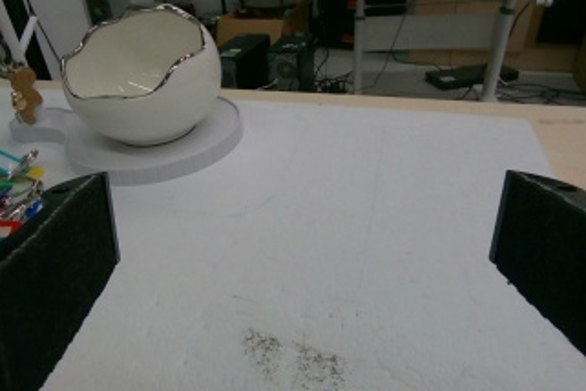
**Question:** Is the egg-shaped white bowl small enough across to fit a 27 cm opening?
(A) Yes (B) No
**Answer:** A

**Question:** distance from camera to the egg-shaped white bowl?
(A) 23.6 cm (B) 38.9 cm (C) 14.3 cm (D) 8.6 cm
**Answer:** B

